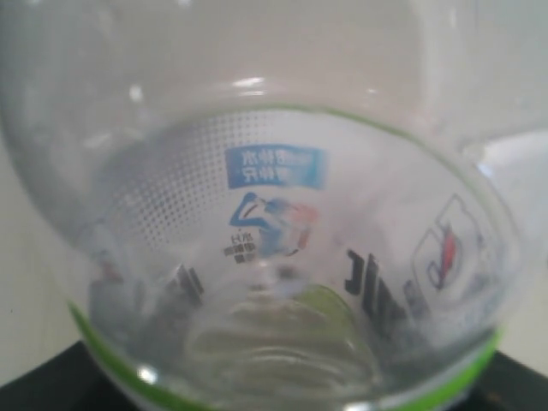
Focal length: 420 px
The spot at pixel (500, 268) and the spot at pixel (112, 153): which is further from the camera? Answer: the spot at pixel (112, 153)
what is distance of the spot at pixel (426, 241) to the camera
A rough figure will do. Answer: 0.25 m
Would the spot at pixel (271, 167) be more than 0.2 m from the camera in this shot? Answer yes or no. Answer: yes
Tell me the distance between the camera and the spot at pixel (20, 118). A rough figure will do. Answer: 0.30 m
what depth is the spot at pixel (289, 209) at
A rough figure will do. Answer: 0.27 m
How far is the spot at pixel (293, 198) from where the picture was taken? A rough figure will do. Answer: 0.27 m
